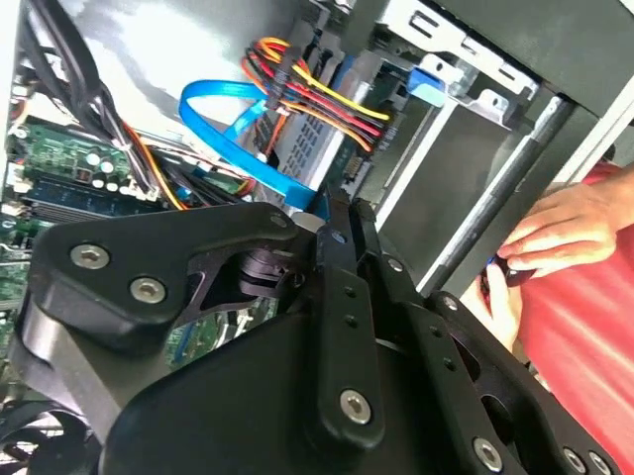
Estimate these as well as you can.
Say which is more distant from the camera: pixel <257, 61> or pixel <16, 413>.
pixel <16, 413>

Now determine: pixel <113, 346> or pixel <84, 144>, which is farther from the camera?
pixel <84, 144>

Say how far pixel <257, 61> is from pixel <451, 409>. Spell it out.
fifteen centimetres

Could you work out the distance between pixel <611, 193> and pixel <113, 346>? Spell it out.
fifty-four centimetres

